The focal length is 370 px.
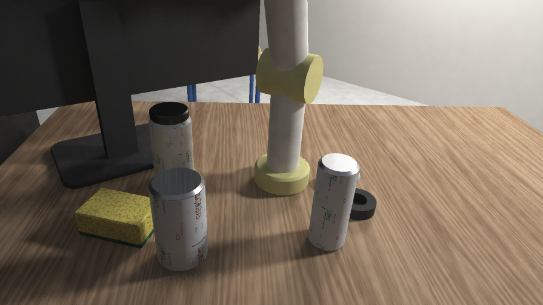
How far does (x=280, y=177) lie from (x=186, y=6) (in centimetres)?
34.9

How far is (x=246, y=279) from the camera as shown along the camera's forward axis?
1.559ft

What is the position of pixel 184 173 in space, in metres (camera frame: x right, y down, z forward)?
(-0.107, 0.026, 0.457)

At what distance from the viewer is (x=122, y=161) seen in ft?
2.225

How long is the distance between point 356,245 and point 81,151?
0.524m

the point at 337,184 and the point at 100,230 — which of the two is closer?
the point at 337,184

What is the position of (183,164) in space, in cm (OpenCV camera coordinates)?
(-14.5, 2.1, 61.9)

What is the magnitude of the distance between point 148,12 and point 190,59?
4.53 inches

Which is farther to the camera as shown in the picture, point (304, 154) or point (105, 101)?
point (304, 154)

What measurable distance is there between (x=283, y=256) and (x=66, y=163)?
0.428 meters

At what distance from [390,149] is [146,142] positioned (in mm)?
507

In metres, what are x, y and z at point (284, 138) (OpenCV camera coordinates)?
(0.021, -0.022, 0.597)

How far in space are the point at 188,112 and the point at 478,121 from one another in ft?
2.466

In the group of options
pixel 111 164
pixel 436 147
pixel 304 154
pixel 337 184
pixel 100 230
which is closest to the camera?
pixel 337 184

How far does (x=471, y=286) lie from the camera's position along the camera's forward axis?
1.594 feet

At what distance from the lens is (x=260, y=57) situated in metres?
0.555

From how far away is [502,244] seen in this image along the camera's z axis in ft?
1.835

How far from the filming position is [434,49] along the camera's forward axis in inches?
103.85

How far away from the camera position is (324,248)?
0.520 meters

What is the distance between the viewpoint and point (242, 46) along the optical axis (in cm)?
76.8

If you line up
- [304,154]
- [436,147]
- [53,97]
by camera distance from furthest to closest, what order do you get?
[436,147] → [304,154] → [53,97]

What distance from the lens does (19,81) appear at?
571 mm

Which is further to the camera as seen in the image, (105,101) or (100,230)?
(105,101)
